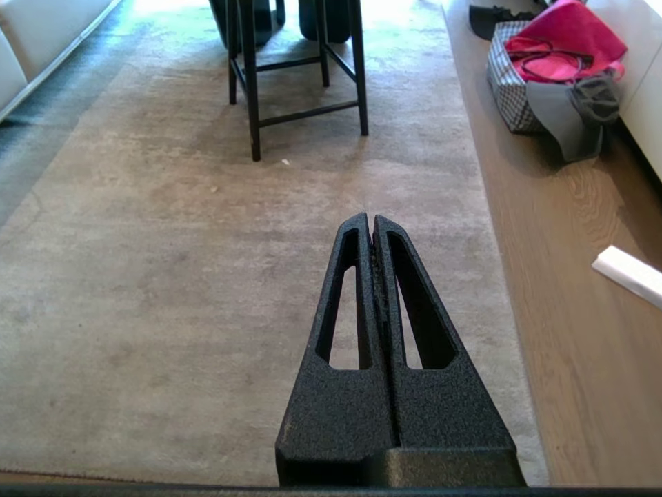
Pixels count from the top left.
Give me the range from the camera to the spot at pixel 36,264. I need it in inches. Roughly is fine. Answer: 47 inches
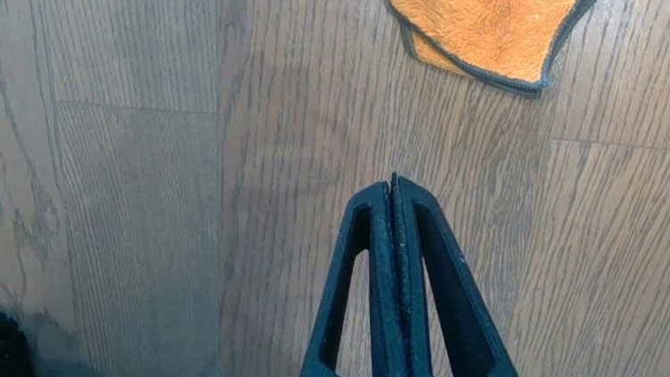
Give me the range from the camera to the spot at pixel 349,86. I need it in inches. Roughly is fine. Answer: 17 inches
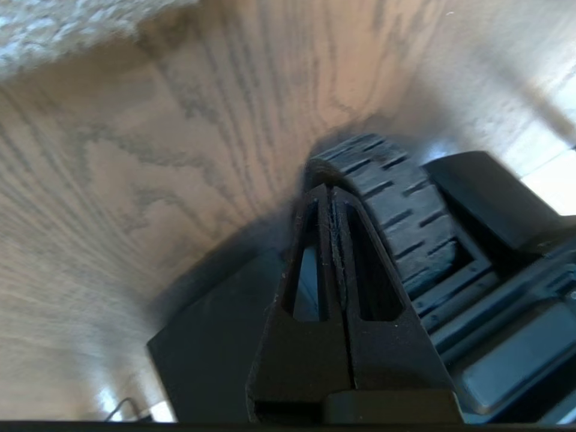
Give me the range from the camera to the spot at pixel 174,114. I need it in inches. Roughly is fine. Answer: 10 inches
